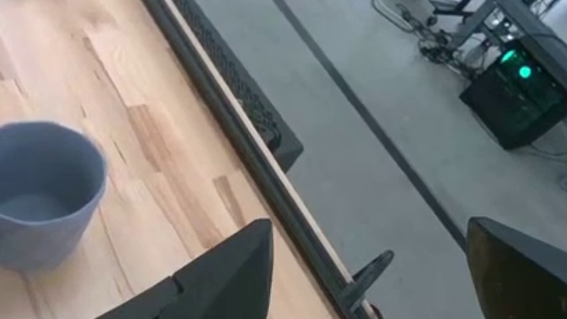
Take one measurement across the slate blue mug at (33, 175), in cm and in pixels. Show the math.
Real size ≈ 11.7 cm
Edges: (33, 122), (33, 271)
Size in pixels = 271 − 122 = 149 px
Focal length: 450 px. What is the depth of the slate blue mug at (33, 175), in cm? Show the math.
Depth = focal length × real size / size in pixels = 450 × 11.7 / 149 = 35.3 cm
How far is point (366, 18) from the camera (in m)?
2.73
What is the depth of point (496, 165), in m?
2.48
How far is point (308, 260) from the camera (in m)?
0.50
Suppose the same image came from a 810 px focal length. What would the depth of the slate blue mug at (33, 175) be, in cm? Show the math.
Depth = focal length × real size / size in pixels = 810 × 11.7 / 149 = 63.6 cm
